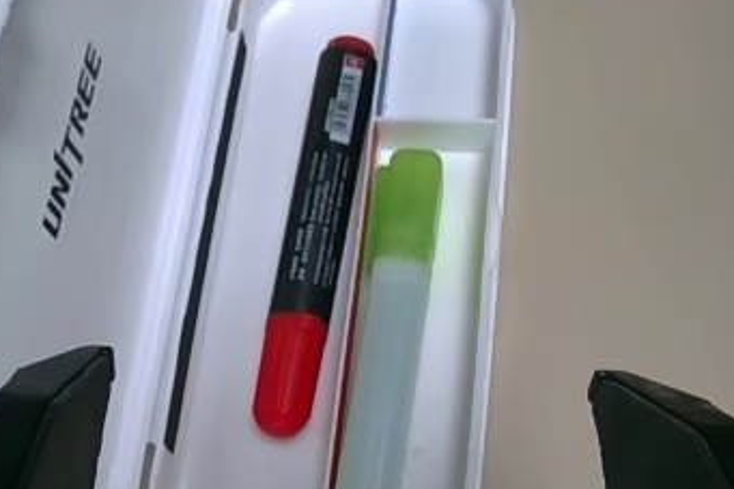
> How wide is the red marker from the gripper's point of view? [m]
0.017 m
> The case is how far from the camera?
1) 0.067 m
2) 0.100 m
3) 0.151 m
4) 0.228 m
4
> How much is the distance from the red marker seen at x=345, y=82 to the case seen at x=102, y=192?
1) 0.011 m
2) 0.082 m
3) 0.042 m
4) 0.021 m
2
